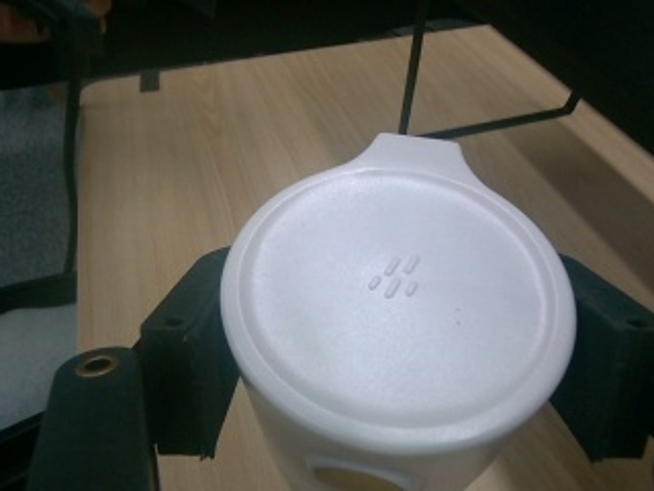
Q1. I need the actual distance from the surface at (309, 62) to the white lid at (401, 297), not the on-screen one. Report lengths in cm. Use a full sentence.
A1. distance from the surface at (309, 62) to the white lid at (401, 297) is roughly 70.4 cm

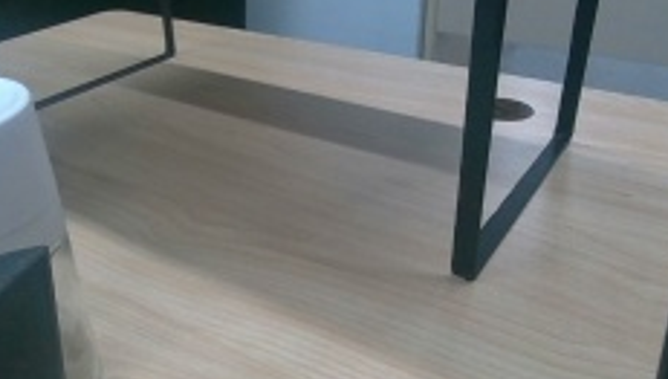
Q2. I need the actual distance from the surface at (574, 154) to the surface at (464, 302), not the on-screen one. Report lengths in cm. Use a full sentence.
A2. distance from the surface at (574, 154) to the surface at (464, 302) is roughly 23.3 cm

